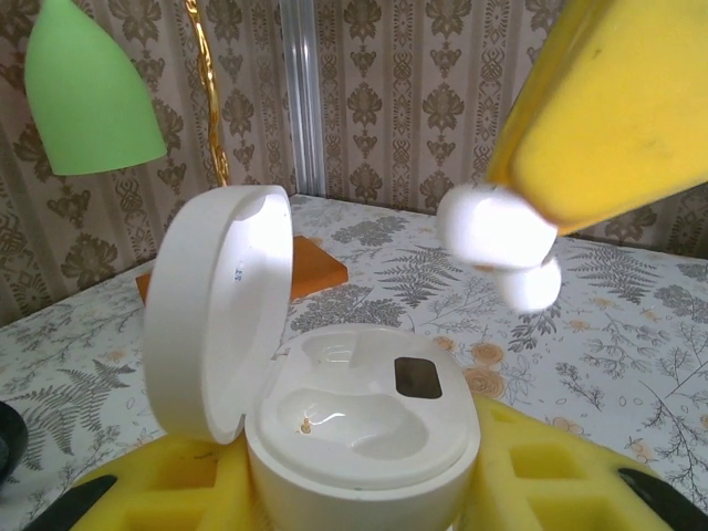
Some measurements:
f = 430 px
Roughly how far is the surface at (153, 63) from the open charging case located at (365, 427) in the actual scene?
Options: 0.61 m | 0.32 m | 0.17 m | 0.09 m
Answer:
0.61 m
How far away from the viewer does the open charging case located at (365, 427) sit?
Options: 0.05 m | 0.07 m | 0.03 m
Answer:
0.07 m
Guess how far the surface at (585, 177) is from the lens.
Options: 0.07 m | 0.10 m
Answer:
0.07 m
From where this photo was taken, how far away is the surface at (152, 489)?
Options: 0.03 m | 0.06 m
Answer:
0.06 m
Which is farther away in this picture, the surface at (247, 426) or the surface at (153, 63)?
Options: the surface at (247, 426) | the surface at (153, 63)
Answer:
the surface at (153, 63)
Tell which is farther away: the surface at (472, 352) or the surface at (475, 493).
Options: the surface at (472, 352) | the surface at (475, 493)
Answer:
the surface at (472, 352)
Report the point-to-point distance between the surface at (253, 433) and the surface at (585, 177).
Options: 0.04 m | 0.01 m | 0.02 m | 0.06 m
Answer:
0.06 m
